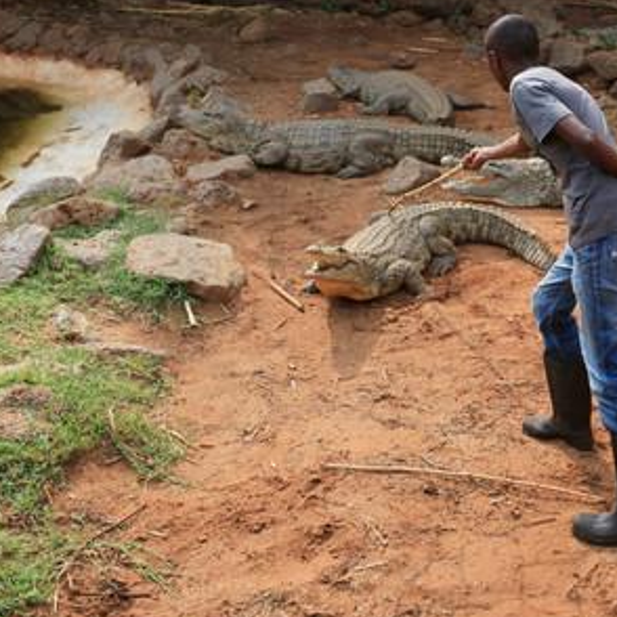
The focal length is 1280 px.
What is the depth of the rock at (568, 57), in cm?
904.7
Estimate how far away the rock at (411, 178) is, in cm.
713.1
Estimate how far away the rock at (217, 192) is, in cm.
698.8
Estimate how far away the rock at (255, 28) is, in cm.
1052.3
